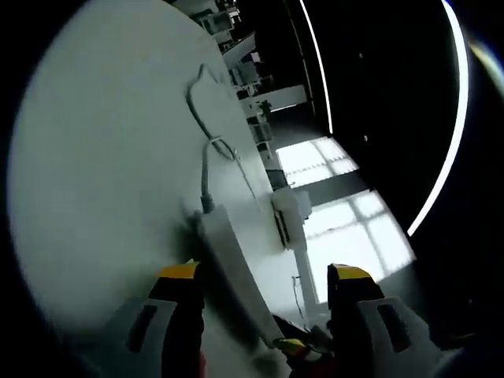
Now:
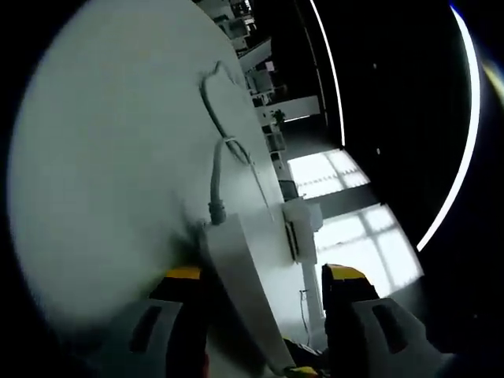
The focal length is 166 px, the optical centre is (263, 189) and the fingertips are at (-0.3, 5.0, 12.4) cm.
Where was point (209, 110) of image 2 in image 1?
[194, 115]
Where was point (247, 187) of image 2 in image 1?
[233, 180]
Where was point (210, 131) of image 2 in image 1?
[196, 134]
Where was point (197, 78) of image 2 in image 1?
[183, 88]
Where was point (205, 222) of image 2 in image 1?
[199, 212]
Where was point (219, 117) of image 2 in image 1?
[204, 121]
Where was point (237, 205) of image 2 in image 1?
[224, 197]
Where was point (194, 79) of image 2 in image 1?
[180, 88]
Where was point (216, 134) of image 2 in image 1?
[202, 136]
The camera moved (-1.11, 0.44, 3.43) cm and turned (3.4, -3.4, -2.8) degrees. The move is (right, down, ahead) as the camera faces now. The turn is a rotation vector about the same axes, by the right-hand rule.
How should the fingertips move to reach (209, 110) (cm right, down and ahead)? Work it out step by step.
Same point in image 1: (194, 115)
Lens distortion: too large to triangulate
Depth by eye ≈ 20.6 cm
Right of the camera ≈ -7.6 cm
Down from the camera ≈ -11.1 cm
Offset = (right, down, depth) - fingertips = (-7.6, -11.1, 20.6) - (-0.3, 5.0, 12.4) = (-7.3, -16.1, 8.2) cm
If I closed now, would that point be between the fingertips? no
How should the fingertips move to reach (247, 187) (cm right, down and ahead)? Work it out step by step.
Same point in image 1: (233, 180)
Lens distortion: small
Without the rotation = (233, 180) rotated by (-3.4, 3.4, 2.8) degrees = (243, 189)
Parallax in x = 243 - 247 = -4 px, too small to triangulate
Depth by eye ≈ 32.0 cm
Right of the camera = (x - centre x) · depth / focal length = (247 - 263) · 32.0 / 166 = -3.1 cm
Down from the camera = (y - centre y) · depth / focal length = (187 - 189) · 32.0 / 166 = -0.4 cm
Offset = (right, down, depth) - fingertips = (-3.1, -0.4, 32.0) - (-0.3, 5.0, 12.4) = (-2.8, -5.4, 19.6) cm
If I closed now, would that point be between the fingertips? no
